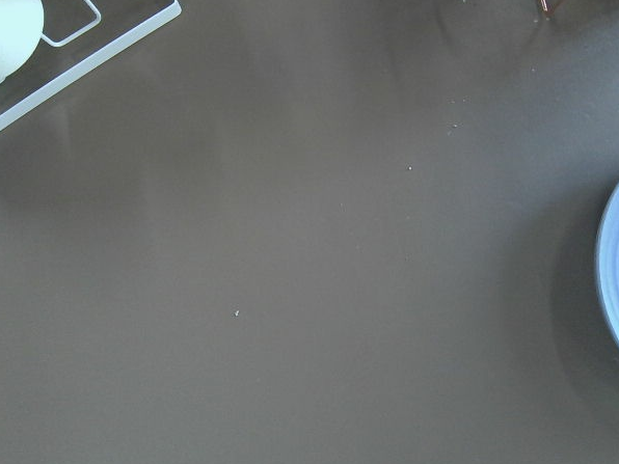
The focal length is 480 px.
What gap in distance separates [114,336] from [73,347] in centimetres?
3.2

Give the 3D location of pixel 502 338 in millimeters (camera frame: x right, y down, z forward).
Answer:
(143, 80, 359)

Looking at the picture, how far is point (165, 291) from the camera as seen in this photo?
0.365 metres

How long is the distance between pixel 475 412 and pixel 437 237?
13.2cm

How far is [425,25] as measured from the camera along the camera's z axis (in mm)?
389

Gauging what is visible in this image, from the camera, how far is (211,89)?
15.12 inches

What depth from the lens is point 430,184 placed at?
14.70 inches

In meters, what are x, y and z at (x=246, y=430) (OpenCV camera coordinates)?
(-0.046, 0.146, 0.352)

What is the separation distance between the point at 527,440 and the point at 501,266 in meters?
0.128

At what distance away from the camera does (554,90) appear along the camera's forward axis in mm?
382

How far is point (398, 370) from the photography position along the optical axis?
357mm

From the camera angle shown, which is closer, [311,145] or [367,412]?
[367,412]

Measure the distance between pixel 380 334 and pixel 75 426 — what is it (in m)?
0.236

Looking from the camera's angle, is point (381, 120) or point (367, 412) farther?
point (381, 120)

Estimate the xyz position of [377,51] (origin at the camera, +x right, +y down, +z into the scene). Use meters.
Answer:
(0.054, -0.144, 0.387)

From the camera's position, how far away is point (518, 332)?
1.179 ft

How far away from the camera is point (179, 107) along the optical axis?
15.05 inches

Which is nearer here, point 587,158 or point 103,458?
point 103,458

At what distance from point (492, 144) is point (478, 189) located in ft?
0.122

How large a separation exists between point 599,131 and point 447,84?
4.86 inches

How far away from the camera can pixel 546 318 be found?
36.1 centimetres
